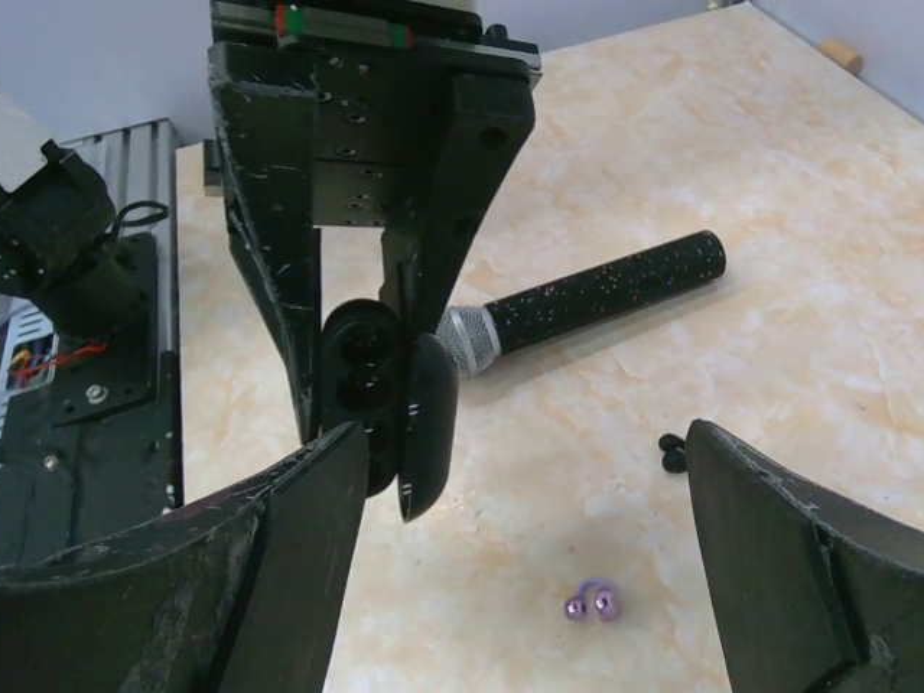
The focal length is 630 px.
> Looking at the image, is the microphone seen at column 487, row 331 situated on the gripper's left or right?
With respect to the fingers, the microphone seen at column 487, row 331 is located on the left.
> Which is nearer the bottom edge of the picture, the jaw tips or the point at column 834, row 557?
The point at column 834, row 557 is nearer the bottom of the picture than the jaw tips.
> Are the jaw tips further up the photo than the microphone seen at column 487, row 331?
No.
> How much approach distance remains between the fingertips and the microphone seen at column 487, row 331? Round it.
Moving straight along its axis, the tool tip reaches the level of the microphone seen at column 487, row 331 after 8 in.
